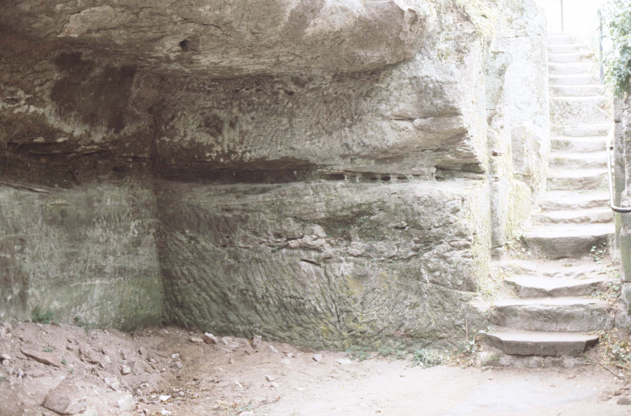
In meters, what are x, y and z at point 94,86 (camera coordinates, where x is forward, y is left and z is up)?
(4.25, 1.61, 0.88)

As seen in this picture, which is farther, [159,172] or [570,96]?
[570,96]

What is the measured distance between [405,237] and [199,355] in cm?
186

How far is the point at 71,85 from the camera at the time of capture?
4.07 m

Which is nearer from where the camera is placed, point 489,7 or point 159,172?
point 159,172

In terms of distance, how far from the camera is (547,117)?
23.7ft

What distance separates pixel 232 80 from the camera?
187 inches

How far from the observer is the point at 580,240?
5.08 m

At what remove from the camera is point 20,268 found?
402cm

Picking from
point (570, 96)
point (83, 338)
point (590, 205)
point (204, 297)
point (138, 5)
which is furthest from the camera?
point (570, 96)

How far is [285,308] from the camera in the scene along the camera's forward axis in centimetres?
474

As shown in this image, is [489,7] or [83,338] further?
[489,7]

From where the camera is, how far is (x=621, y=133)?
14.4ft

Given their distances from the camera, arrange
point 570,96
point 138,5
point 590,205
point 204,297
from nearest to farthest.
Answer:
point 138,5, point 204,297, point 590,205, point 570,96

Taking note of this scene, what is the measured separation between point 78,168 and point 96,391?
1.78m

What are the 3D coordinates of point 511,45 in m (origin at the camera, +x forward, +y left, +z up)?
(7.34, -2.46, 2.04)

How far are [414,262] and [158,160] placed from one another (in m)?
2.39

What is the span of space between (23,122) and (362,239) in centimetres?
259

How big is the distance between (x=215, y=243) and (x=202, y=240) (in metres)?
0.12

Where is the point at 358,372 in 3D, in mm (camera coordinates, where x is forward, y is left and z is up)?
(4223, -314, -1194)

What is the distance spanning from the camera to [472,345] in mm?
4293

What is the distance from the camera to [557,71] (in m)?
8.54

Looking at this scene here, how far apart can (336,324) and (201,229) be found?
142 cm
